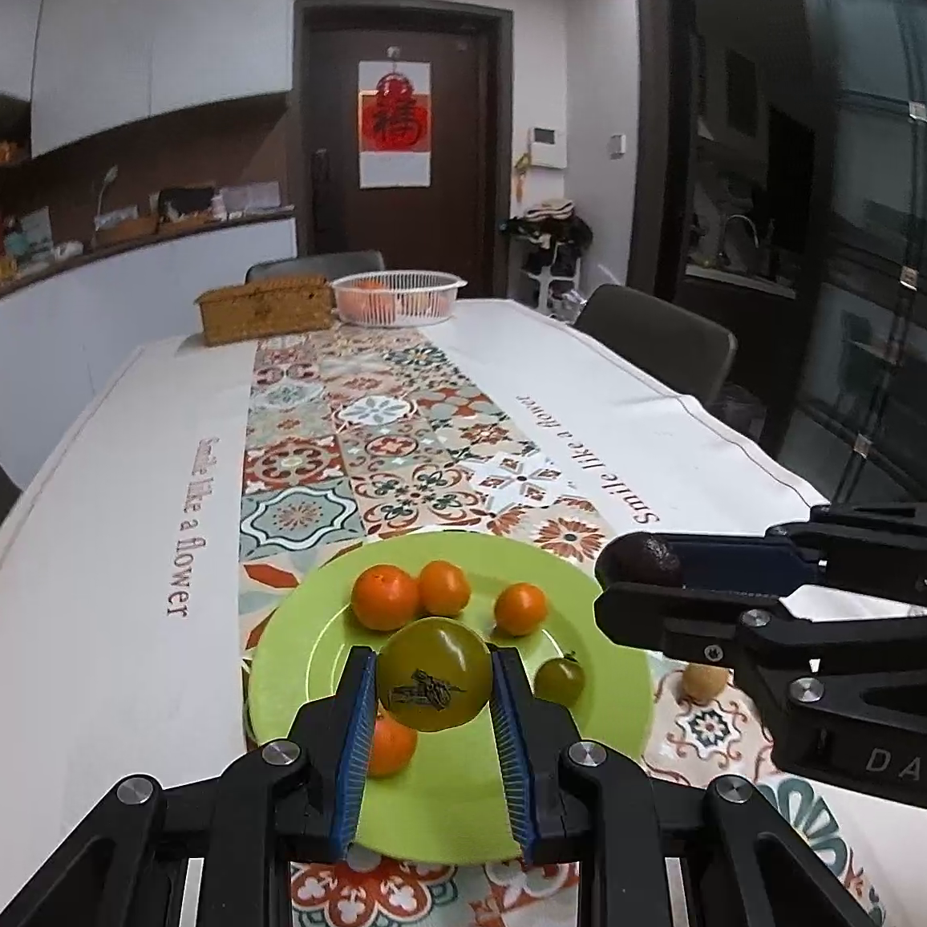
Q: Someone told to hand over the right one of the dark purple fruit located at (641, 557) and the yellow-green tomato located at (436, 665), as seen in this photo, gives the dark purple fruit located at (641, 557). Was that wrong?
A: no
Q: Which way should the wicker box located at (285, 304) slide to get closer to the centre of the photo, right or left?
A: right
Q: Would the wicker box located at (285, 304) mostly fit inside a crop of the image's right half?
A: no
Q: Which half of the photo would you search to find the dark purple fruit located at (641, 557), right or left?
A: right
